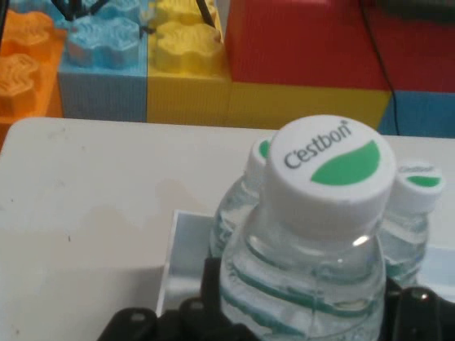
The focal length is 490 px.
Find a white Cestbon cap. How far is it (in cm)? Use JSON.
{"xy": [419, 183], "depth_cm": 29.1}
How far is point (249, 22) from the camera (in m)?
0.794
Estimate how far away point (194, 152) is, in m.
0.581
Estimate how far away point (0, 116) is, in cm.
74.2
